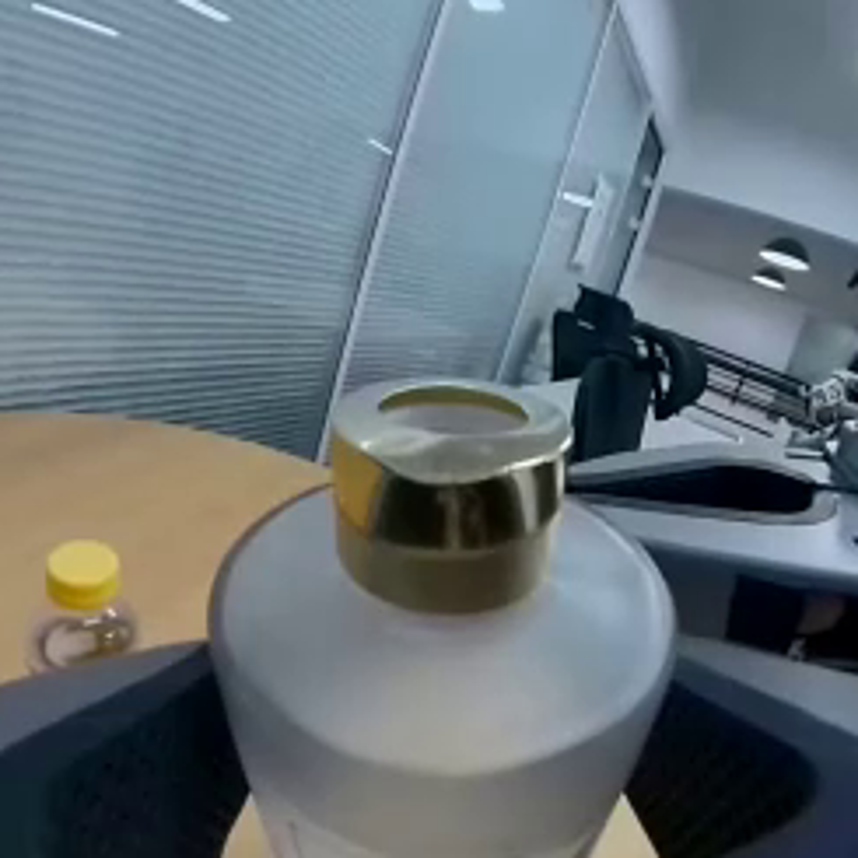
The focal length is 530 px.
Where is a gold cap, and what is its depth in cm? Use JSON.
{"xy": [450, 471], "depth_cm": 6.2}
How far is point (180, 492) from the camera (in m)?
0.633
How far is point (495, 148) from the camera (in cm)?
160.0
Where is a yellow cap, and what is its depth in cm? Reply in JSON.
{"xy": [82, 569], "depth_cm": 24.3}
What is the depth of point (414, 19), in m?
1.085
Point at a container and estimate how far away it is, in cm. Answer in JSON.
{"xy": [443, 649], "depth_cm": 7.0}
